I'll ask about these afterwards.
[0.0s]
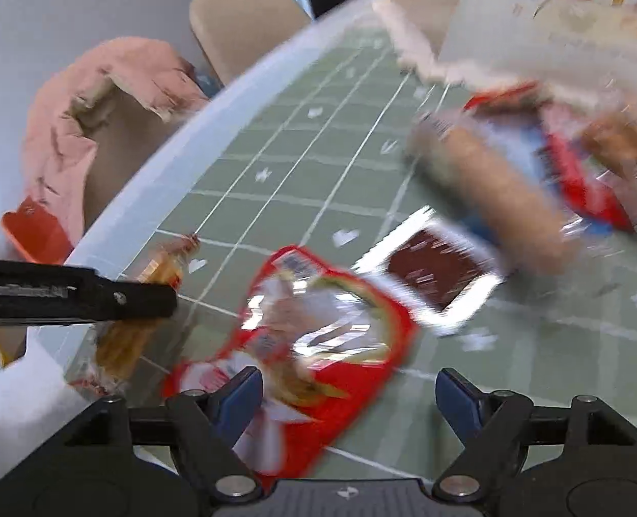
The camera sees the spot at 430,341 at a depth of 185 mm.
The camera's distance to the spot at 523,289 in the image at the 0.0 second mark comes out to 188 mm.
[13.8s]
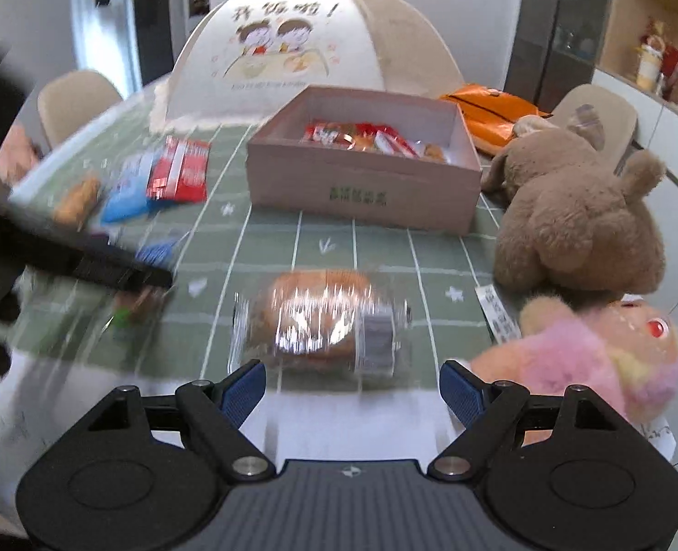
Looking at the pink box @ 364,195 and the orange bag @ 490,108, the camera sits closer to the pink box.
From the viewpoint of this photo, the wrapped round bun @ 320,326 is 177 mm away.
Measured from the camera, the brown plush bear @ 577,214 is 163 mm away.
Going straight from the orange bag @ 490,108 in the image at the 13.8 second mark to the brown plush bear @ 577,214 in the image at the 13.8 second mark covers 308 mm.
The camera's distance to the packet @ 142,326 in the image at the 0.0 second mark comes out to 174 mm.
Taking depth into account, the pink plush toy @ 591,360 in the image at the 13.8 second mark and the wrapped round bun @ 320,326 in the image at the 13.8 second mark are 147 mm apart.
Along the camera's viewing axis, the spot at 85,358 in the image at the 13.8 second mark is 189 mm out.
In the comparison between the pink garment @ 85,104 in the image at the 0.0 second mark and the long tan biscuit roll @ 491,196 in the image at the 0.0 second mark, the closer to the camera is the long tan biscuit roll.
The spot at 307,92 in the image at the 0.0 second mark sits 403 mm from the camera.
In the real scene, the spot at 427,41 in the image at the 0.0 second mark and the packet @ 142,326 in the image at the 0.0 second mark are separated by 449 mm, point to point.
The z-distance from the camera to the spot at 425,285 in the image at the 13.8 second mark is 248 mm.
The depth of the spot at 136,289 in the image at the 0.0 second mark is 159 mm.
